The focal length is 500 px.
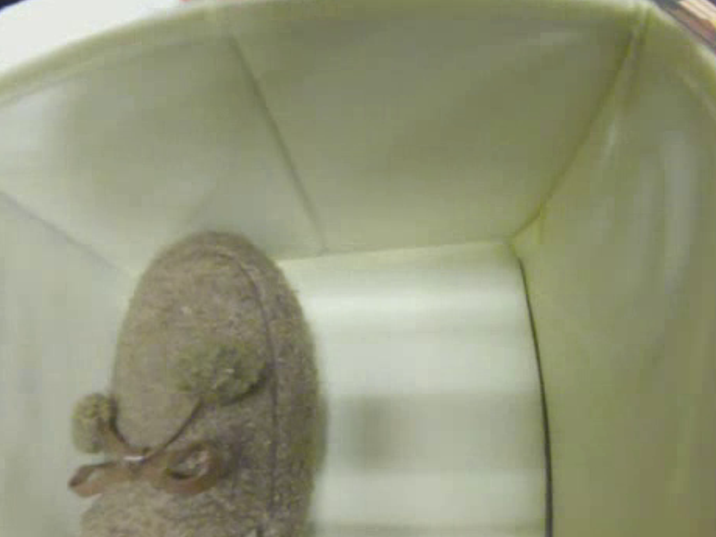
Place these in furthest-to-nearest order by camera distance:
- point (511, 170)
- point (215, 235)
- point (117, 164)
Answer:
1. point (215, 235)
2. point (511, 170)
3. point (117, 164)

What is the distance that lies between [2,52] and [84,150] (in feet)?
0.532

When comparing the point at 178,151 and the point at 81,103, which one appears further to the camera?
the point at 178,151

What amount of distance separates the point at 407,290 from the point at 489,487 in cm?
10.6

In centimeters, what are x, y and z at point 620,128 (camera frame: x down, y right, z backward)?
(-4.7, 7.3, -11.9)

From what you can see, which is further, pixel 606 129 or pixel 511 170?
pixel 511 170

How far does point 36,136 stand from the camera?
11.3cm

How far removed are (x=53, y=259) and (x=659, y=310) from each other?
19.5 centimetres

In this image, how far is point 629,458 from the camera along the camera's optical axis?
123 mm

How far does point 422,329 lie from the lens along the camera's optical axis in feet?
0.720

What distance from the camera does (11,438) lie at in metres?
0.121

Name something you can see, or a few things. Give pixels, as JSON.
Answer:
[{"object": "cream fabric storage box", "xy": [691, 419]}, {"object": "brown felt shoe", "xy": [203, 419]}]

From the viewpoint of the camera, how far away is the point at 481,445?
0.197 metres

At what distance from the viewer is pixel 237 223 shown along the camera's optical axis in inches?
7.34

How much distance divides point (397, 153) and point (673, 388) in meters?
0.107

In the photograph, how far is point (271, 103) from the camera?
121mm

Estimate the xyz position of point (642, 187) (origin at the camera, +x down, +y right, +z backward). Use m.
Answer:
(-0.028, 0.076, -0.116)

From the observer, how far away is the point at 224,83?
0.111m
